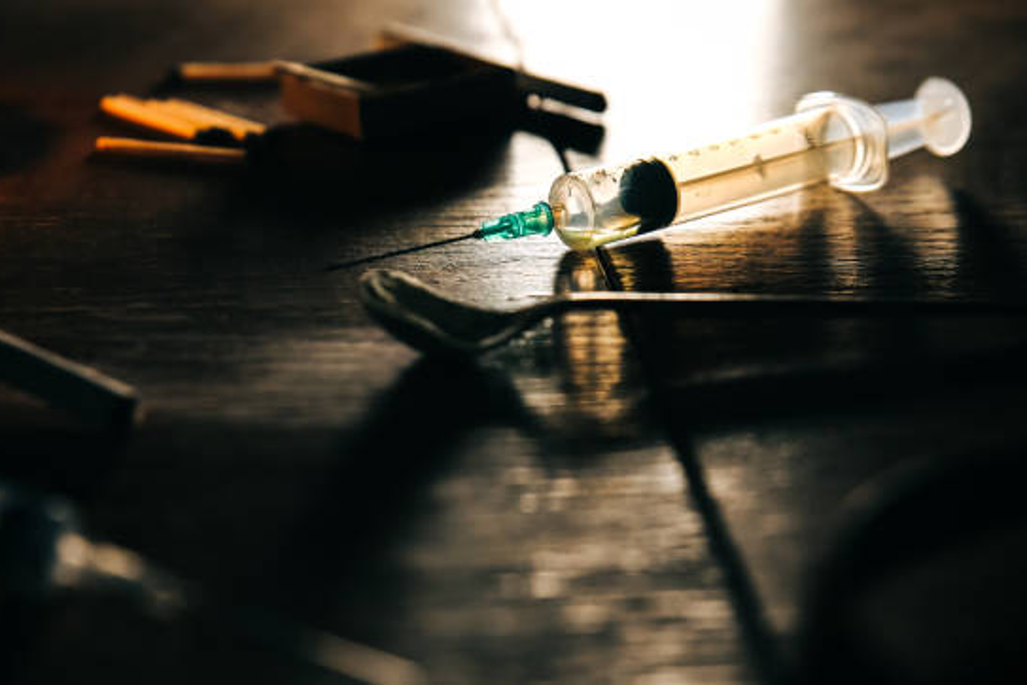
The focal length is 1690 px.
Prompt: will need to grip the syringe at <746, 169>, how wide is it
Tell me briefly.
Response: Around 12 millimetres across.

